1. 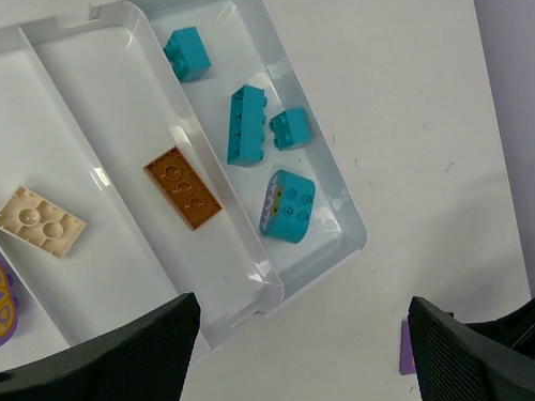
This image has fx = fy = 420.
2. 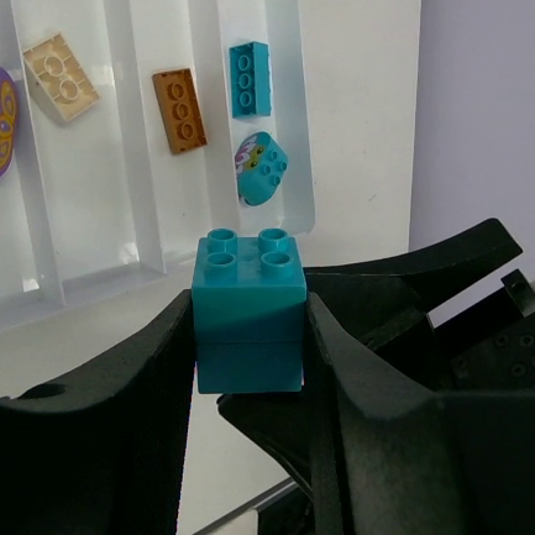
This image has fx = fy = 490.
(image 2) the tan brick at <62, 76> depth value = 30.5 centimeters
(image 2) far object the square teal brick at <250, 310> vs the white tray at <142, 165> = the white tray
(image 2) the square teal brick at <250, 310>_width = 3.1 centimeters
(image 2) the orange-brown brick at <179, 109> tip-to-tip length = 6.5 centimeters
